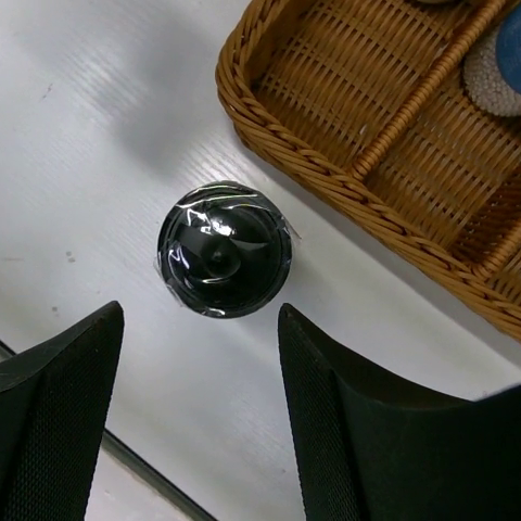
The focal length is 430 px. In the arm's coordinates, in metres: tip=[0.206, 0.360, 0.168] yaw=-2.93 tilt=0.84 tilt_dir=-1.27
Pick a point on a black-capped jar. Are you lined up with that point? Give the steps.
Black-capped jar: pixel (225, 250)
Going straight down, the gripper lands at: (211, 298)
Offset right in the picture ≈ 0.007 m
Offset up in the picture ≈ 0.022 m
Picture right, in the arm's axes = (cos(yaw), sin(yaw)) = (cos(-2.93), sin(-2.93)) = (-0.978, -0.210)
Picture up, in the arm's axes = (-sin(yaw), cos(yaw)) = (0.210, -0.978)
Move = offset right × picture right + offset up × picture up = 0.007 × (-0.978, -0.210) + 0.022 × (0.210, -0.978) = (-0.002, -0.023) m
New position = tip + move = (0.206, 0.360) + (-0.002, -0.023) = (0.204, 0.337) m
Length of the move = √((-0.002)² + (-0.023)²) = 0.023 m
Lined up (within 0.02 m)? 0.023 ≥ 0.02, so no
